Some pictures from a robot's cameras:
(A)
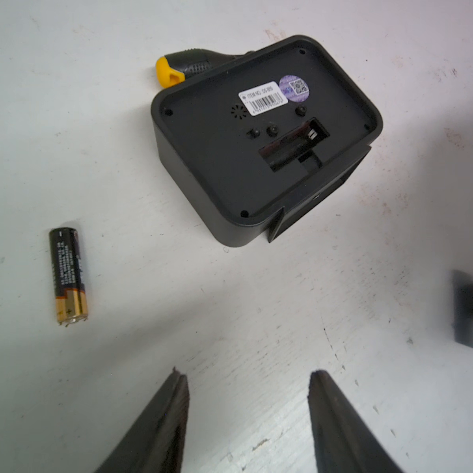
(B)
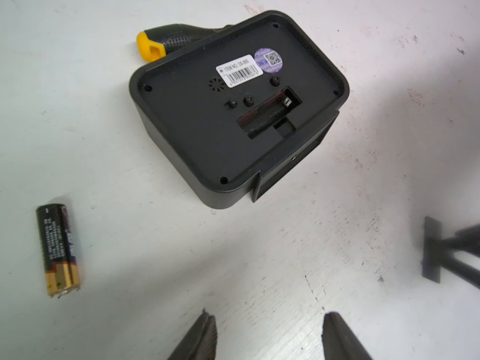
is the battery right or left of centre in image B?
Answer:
left
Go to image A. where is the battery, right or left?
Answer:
left
